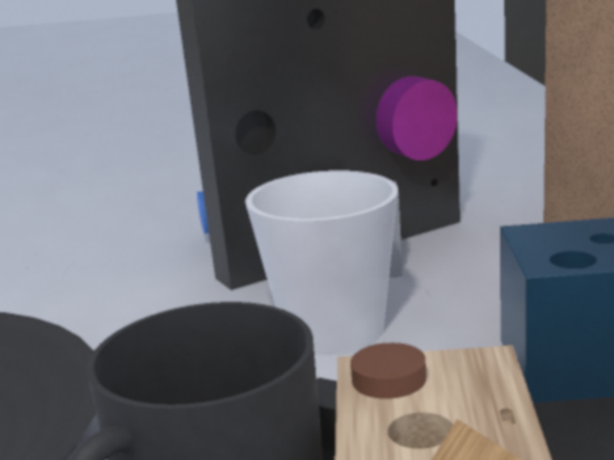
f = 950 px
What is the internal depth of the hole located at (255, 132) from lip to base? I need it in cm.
1.1 cm.
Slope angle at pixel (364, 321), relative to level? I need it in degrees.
81 deg.
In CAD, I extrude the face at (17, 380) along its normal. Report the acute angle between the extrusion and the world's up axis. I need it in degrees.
21 deg.
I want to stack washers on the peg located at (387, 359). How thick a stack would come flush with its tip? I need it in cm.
0.9 cm.
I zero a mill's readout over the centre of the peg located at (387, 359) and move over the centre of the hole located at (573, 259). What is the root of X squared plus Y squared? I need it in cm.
11.8 cm.
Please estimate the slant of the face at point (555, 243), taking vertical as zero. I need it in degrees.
90 deg.
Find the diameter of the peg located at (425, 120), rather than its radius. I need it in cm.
5.1 cm.
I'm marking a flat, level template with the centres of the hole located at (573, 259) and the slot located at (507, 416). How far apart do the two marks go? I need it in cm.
11.9 cm.
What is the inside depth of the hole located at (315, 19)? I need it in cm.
1.2 cm.
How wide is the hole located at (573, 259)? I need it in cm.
2.2 cm.
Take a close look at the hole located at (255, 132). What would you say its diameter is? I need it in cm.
2.7 cm.
